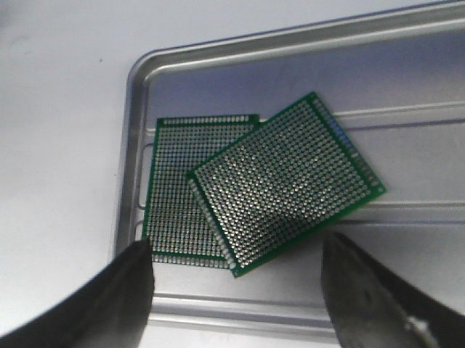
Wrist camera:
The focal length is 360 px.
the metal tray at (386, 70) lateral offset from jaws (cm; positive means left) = -7
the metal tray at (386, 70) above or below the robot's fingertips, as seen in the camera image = above
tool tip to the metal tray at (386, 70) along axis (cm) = 9
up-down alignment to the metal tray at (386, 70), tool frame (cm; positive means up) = +5
